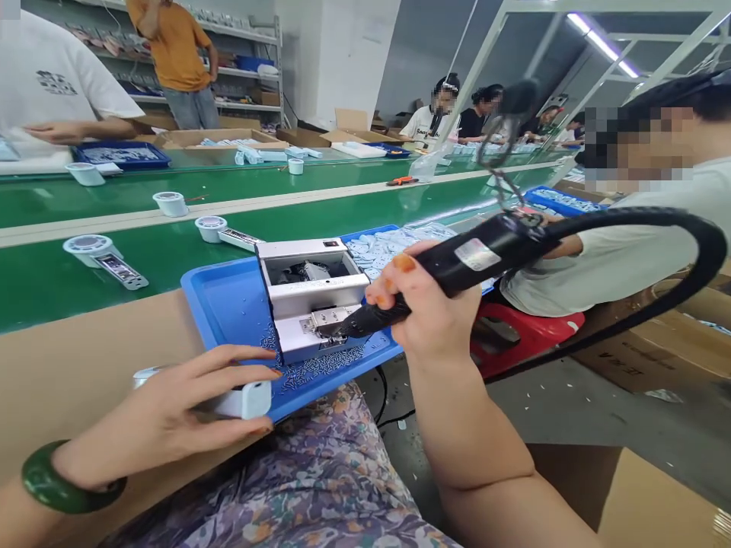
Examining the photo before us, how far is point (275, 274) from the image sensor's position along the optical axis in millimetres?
339

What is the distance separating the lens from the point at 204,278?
1.353 ft

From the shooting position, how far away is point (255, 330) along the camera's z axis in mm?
367

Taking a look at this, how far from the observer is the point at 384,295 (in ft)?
0.594

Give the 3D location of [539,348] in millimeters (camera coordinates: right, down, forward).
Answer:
(646, 367, 920)

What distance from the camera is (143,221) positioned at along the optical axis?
49.9 cm

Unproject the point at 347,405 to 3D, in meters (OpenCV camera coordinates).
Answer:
(-0.034, 0.316, 0.436)

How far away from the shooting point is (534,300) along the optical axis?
84.8 centimetres

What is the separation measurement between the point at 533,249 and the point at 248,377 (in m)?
0.244

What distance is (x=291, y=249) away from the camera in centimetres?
32.1

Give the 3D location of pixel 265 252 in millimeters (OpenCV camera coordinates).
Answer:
(-131, -37, 309)

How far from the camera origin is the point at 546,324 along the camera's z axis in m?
0.957

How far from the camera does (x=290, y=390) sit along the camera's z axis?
308 millimetres

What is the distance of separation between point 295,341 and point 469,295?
0.705 feet
